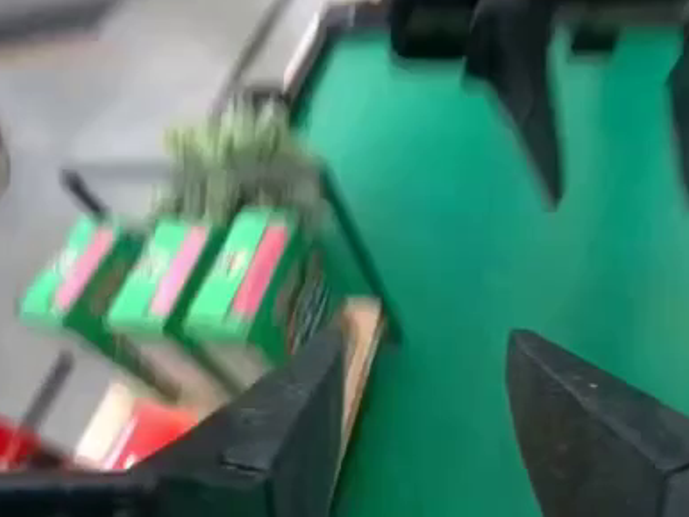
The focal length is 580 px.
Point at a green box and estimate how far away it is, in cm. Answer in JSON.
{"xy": [259, 307], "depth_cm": 28.1}
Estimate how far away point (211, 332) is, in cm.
28.2
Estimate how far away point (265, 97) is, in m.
0.671
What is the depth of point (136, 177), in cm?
224.3
